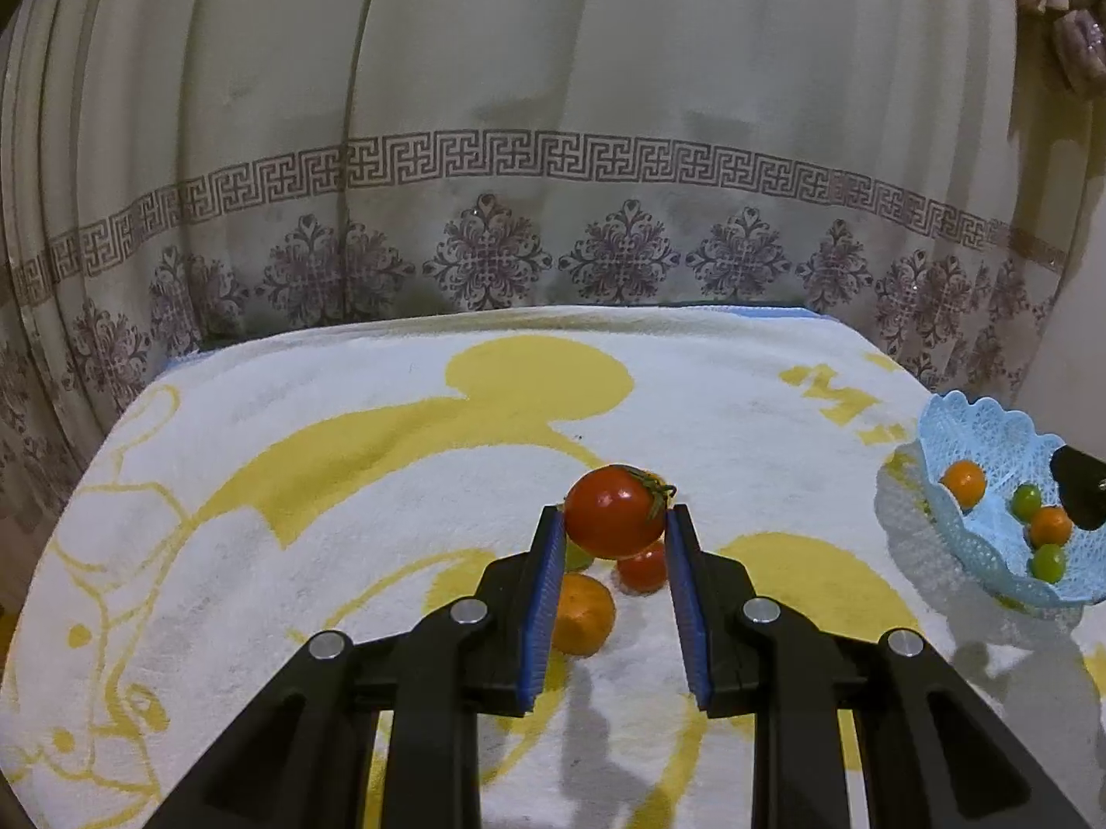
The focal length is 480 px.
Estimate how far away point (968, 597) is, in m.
0.219
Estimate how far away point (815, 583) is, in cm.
24.2
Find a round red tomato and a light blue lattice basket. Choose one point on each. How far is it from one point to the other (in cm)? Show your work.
Round red tomato: at (617, 508), depth ≈ 11.7 cm
Light blue lattice basket: at (1001, 441), depth ≈ 31.2 cm
Gap across the image ≈ 33.5 cm
Depth gap = 31.2 - 11.7 = 19.5 cm
Distance = sqrt(gap across the image^2 + depth gap^2) = sqrt(33.5^2 + 19.5^2) = 38.8 cm
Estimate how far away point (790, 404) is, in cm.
37.4
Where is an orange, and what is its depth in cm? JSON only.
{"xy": [587, 609], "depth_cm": 19.2}
